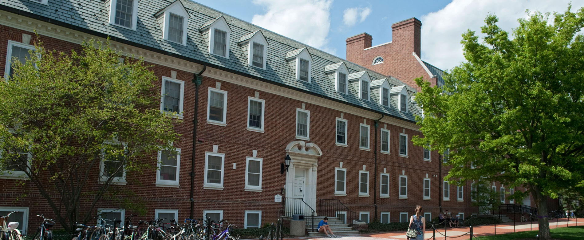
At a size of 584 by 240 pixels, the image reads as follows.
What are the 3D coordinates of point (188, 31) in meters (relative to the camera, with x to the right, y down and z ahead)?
(-4.39, -3.73, 20.19)

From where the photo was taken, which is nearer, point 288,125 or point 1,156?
point 1,156

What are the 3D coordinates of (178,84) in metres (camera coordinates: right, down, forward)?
(-4.46, -1.39, 18.73)

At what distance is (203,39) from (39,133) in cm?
913

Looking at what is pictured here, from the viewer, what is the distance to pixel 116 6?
58.2ft

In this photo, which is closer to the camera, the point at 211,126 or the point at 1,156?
the point at 1,156

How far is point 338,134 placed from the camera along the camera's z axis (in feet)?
84.2

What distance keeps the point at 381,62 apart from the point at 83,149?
32.4 meters

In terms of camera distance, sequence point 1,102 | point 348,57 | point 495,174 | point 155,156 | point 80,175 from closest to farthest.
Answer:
point 1,102
point 80,175
point 155,156
point 495,174
point 348,57

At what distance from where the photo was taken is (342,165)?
2558cm

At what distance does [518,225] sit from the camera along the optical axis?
105ft

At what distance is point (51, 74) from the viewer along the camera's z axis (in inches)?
520

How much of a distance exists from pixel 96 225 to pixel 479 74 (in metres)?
15.5

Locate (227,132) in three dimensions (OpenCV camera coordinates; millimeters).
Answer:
(-2708, 530, 20078)

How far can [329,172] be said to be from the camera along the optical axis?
24.7 meters

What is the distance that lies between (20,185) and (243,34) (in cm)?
1227

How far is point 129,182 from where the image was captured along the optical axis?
55.2 ft

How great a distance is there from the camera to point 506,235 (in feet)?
74.9

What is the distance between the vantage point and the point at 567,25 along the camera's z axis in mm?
19656

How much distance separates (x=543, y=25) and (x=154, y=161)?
15.8 metres

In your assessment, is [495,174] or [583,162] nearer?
[583,162]

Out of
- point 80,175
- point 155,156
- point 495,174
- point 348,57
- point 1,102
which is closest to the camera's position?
point 1,102

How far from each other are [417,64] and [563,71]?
20.2 metres
